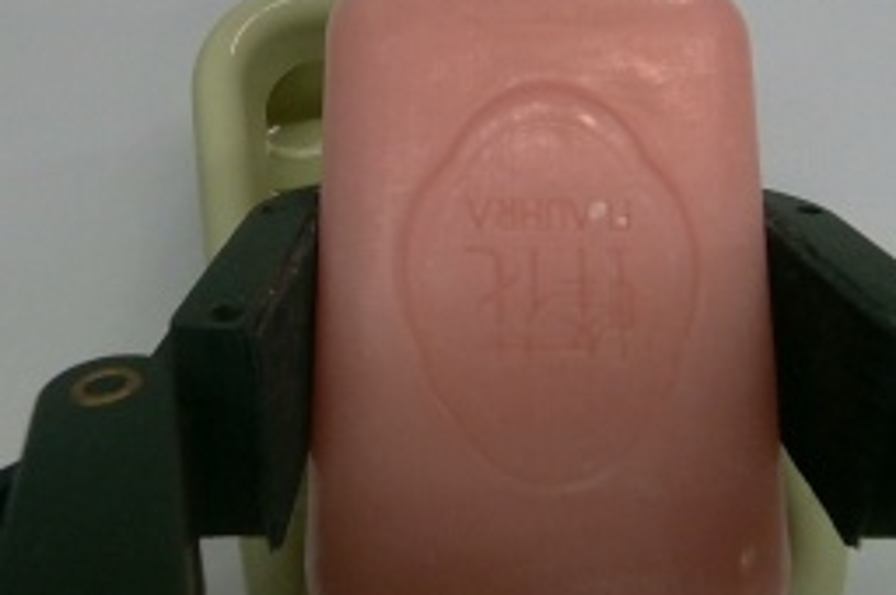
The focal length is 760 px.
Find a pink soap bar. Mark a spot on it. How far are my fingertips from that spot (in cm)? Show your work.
Where the fingertips would meet: pixel (516, 250), depth ≈ 11.4 cm
Pink soap bar: pixel (547, 449), depth ≈ 7.6 cm
Forward = object depth − fingertip depth = 7.6 − 11.4 = -3.8 cm
Right of the fingertips ≈ 0.0 cm
Down from the fingertips ≈ 1.8 cm
Straight-line distance = √(forward² + right² + down²) = √((-3.8)² + 0.0² + 1.8²) = 4.2 cm
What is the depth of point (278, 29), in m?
0.135
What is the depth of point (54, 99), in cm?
16.1
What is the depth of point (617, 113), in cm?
8.3
